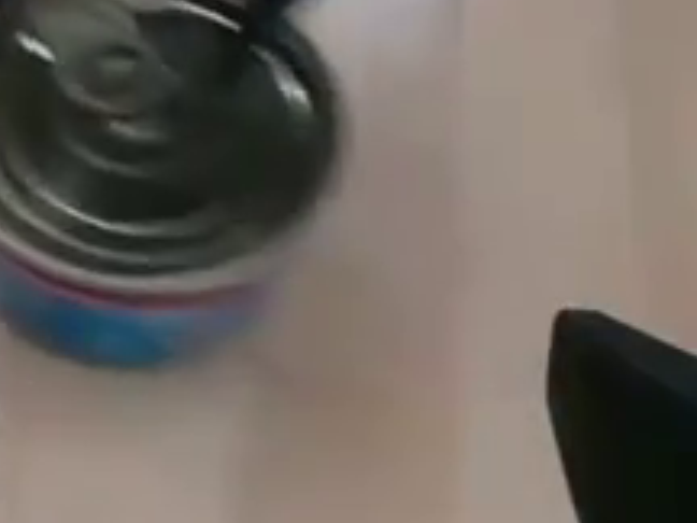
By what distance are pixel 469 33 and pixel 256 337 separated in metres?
0.118

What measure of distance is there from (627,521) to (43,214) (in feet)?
0.382

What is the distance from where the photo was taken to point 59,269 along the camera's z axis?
182 mm

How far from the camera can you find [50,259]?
0.180 metres

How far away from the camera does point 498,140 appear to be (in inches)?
11.09

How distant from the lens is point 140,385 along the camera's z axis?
0.219 meters

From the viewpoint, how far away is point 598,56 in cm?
30.7

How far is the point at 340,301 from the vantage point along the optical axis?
24.3cm

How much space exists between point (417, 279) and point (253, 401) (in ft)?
0.169

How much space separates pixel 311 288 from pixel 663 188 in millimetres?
100

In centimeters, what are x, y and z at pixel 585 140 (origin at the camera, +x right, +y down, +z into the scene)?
(6.0, -3.2, 28.9)

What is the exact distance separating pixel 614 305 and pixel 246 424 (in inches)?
3.71

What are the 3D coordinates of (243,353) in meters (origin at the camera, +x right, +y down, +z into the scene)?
(-0.024, 0.020, 0.230)

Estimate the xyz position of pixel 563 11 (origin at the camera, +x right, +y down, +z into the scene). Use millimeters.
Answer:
(60, -72, 314)

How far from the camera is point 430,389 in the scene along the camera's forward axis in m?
0.237

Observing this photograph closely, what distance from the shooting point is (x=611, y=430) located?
101 millimetres

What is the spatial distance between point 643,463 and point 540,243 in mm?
172

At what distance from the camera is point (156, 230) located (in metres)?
0.186
